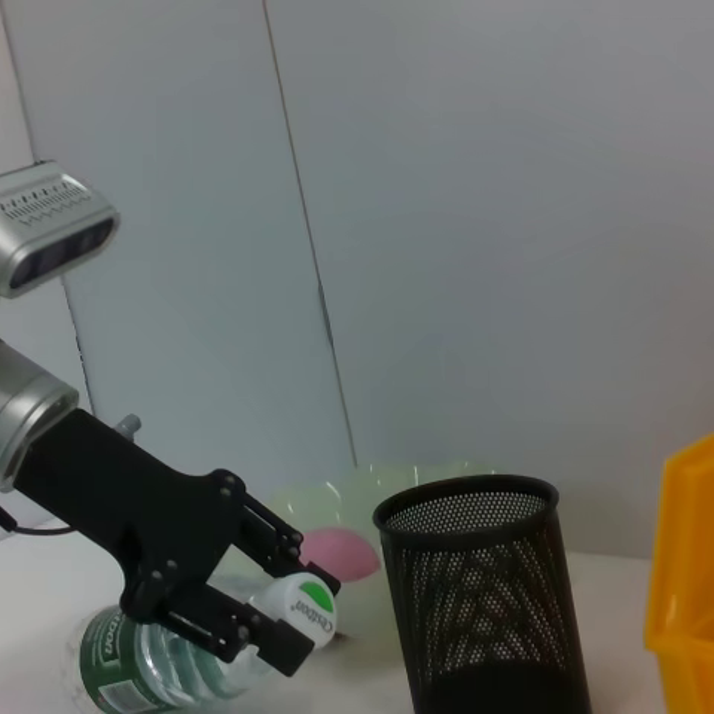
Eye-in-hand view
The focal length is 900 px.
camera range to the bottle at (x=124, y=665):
464 millimeters.
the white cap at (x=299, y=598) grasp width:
35 millimeters.
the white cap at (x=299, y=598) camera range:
411 millimeters.
